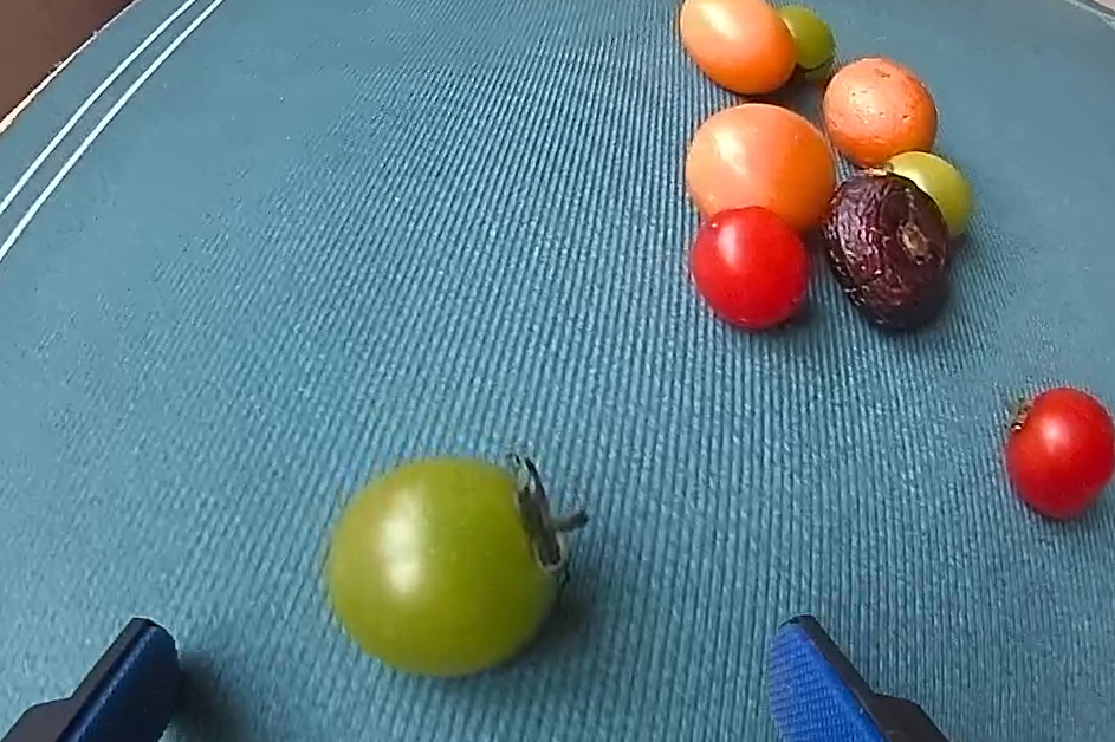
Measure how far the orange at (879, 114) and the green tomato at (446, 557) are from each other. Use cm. ~19 centimeters
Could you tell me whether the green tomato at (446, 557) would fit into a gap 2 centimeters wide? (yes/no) No
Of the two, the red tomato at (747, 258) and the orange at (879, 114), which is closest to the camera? The red tomato
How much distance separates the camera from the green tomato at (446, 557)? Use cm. ~9 centimeters
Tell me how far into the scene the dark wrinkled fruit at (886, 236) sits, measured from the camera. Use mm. ~146 millimeters
